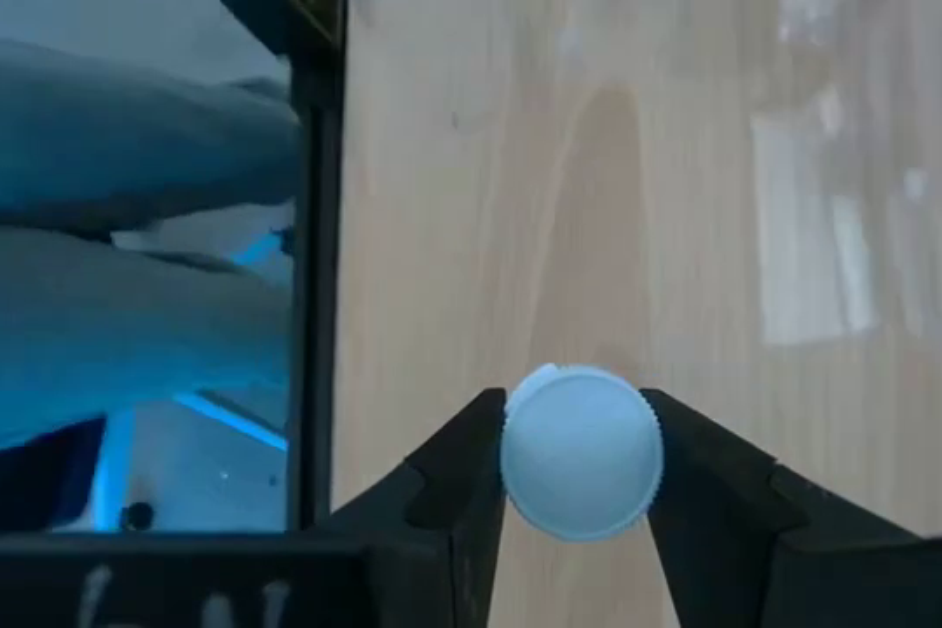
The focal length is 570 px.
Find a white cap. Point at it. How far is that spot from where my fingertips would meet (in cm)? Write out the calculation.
Where the fingertips would meet: at (577, 407), depth ≈ 10.9 cm
White cap: at (583, 436), depth ≈ 8.7 cm
Forward = object depth - fingertip depth = 8.7 - 10.9 = -2.2 cm
Right of the fingertips ≈ -0.1 cm
Down from the fingertips ≈ 0.1 cm
Distance = sqrt(forward^2 + right^2 + down^2) = sqrt((-2.2)^2 + (-0.1)^2 + 0.1^2) = 2.2 cm
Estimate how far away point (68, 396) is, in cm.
51.9
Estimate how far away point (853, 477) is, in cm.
15.7
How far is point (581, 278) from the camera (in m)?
0.18
